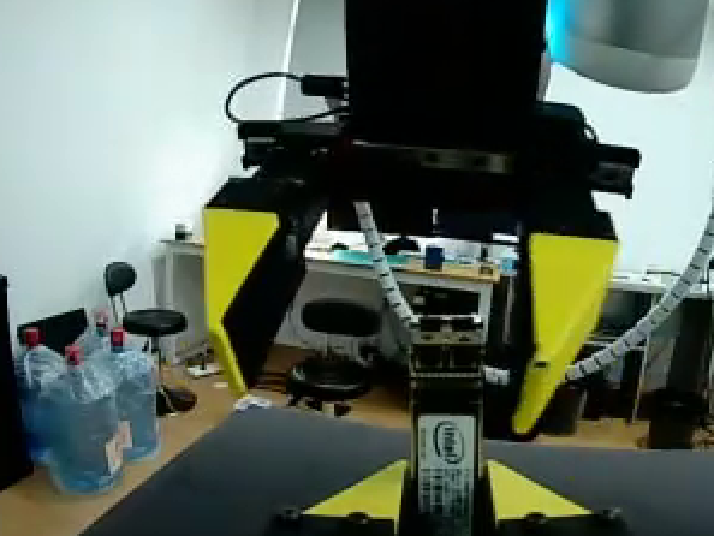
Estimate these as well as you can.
1. From the camera, how far is the optical module near (441, 441) in feet?
0.4
2. From the camera, how far is the spot at pixel (652, 421) in feet?
6.6
3. From the camera, how far is the spot at pixel (224, 54) in feet?
9.6
4. From the camera, how far is the spot at pixel (143, 455) in feet?
5.8
5. From the camera, how far is the spot at pixel (688, 104) in feet?
7.8
6. From the camera, how far is the spot at pixel (224, 402) in feet?
7.9
